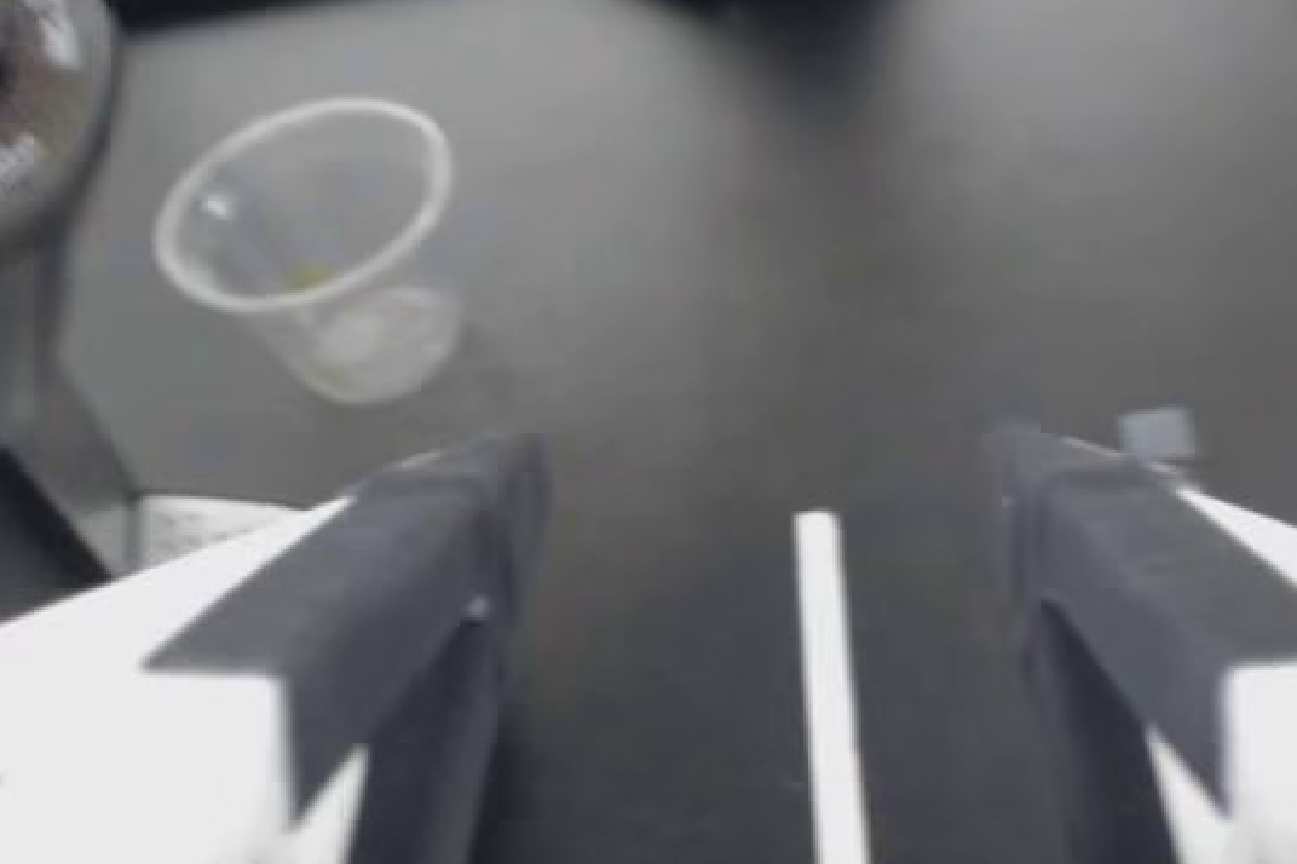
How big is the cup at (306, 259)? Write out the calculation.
Physical size ≈ 9.3 cm
Opposite edges: (299, 106), (313, 389)
Apparent size = √((313 − 299)² + (389 − 106)²) = 283 px
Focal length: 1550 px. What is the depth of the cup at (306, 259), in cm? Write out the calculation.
Depth = focal length × physical size / apparent size = 1550 × 9.3 / 283 = 50.9 cm
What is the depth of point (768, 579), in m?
0.450
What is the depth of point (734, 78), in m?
0.590
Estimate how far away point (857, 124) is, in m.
0.564
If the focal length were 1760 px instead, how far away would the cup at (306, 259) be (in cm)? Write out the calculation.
Depth = focal length × physical size / apparent size = 1760 × 9.3 / 283 = 57.8 cm
